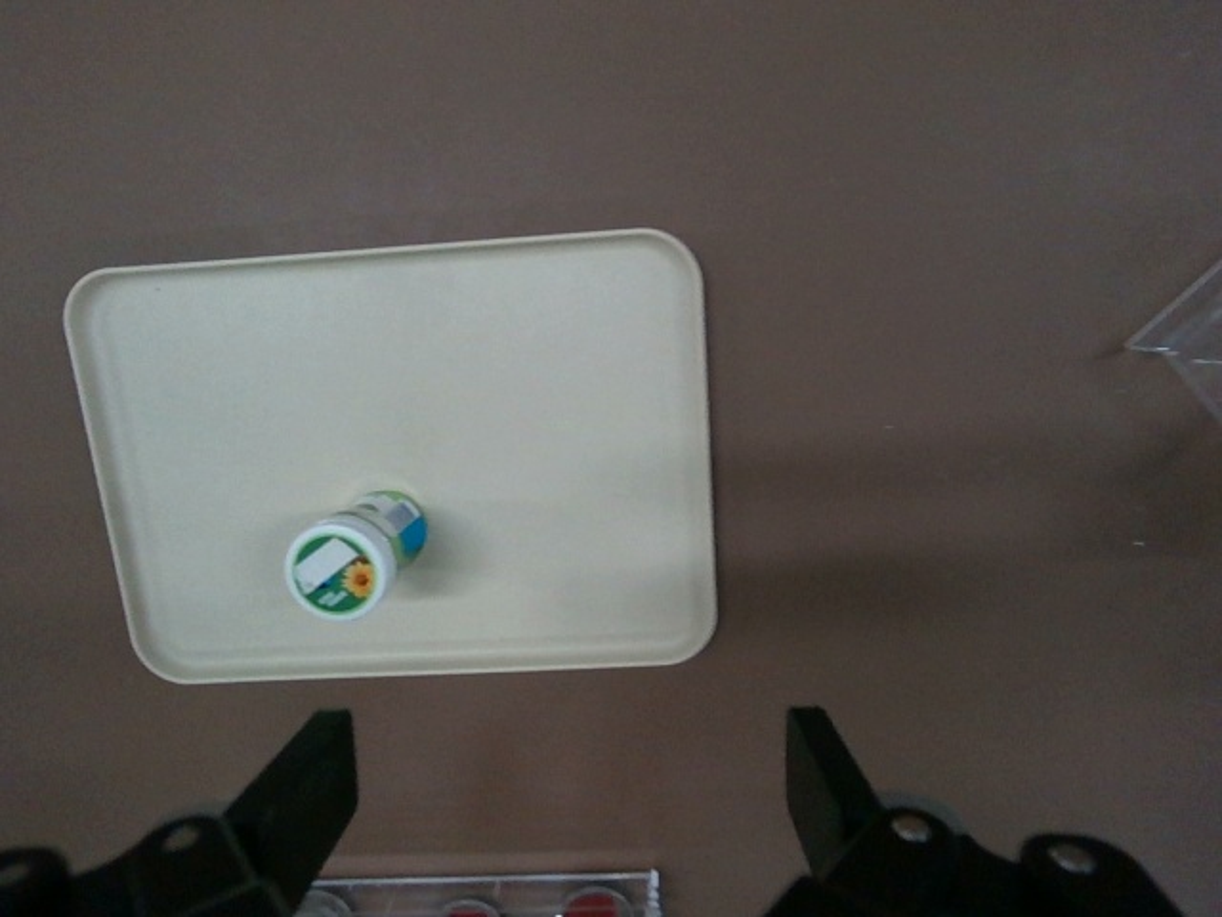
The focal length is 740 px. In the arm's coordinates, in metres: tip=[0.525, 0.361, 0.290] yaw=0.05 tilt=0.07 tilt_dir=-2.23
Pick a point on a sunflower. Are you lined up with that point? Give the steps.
Sunflower: pixel (358, 577)
Going straight down, the gripper lands at: (628, 458)
Gap right in the image ≈ -0.139 m
Gap up in the image ≈ -0.047 m
Image right, in the arm's axes = (cos(yaw), sin(yaw)) = (cos(0.05), sin(0.05)) = (0.999, 0.050)
Image up, in the arm's axes = (-sin(yaw), cos(yaw)) = (-0.050, 0.999)
Move = gap right × image right + gap up × image up = -0.139 × (0.999, 0.050) + (-0.047) × (-0.050, 0.999) = (-0.137, -0.054) m
New position = tip + move = (0.525, 0.361) + (-0.137, -0.054) = (0.388, 0.307) m
Length of the move = √((-0.137)² + (-0.054)²) = 0.147 m
Lined up (within 0.02 m)? 0.147 ≥ 0.02, so no
